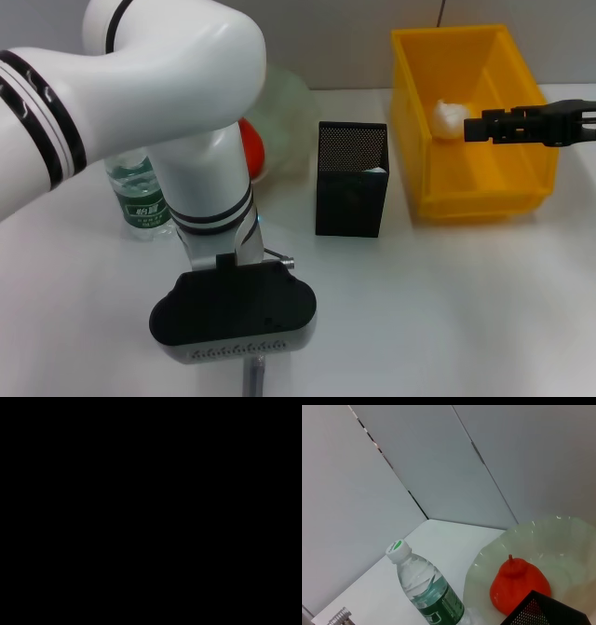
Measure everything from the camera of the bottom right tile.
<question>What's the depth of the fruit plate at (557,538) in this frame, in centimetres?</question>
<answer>approx. 53.0 centimetres</answer>
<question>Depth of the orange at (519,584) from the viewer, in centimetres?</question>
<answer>approx. 45.6 centimetres</answer>
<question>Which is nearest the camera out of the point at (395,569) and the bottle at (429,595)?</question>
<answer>the bottle at (429,595)</answer>
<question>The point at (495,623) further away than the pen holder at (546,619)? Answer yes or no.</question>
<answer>yes</answer>
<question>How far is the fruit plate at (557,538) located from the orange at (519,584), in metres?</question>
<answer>approx. 0.123 metres</answer>
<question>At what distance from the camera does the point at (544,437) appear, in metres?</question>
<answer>approx. 0.456 metres</answer>
